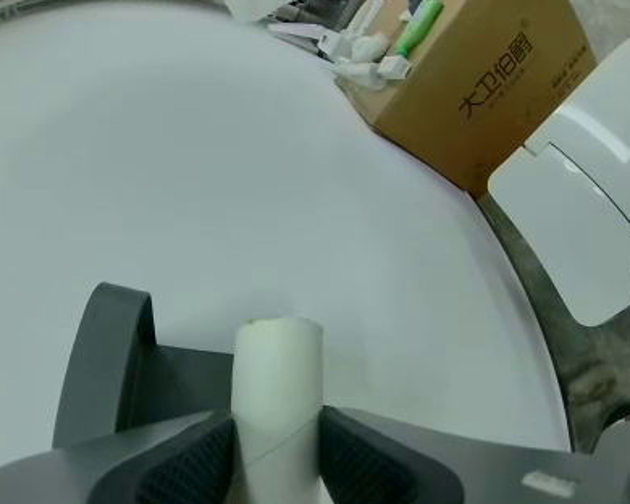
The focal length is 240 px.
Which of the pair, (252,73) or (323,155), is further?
(252,73)

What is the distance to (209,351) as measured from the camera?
0.148 m

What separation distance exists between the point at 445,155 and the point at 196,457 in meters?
1.055

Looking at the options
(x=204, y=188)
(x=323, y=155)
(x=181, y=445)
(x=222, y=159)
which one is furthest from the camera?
(x=323, y=155)

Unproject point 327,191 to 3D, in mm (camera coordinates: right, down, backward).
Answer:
(18, -89, -361)

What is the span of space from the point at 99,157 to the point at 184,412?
0.261 m

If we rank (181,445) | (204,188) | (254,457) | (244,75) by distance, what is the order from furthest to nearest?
1. (244,75)
2. (204,188)
3. (254,457)
4. (181,445)

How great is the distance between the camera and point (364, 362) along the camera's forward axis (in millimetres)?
217

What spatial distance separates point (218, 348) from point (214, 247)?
90mm

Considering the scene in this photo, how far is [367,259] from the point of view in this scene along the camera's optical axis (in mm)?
313

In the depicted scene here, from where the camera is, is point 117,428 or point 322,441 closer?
point 117,428

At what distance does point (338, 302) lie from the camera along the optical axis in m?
0.243

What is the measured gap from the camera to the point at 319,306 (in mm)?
227

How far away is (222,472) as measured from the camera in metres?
0.066

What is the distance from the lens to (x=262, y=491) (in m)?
0.065

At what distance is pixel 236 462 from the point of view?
0.238ft

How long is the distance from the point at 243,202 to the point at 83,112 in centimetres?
25.9

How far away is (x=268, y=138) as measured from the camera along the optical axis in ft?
1.234

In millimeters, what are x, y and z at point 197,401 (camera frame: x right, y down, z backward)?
(-72, 94, -124)

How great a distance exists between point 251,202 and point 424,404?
0.959 ft

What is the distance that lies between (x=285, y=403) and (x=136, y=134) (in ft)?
1.068

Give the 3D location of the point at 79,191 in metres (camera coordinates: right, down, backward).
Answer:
(-0.208, -0.064, -0.161)
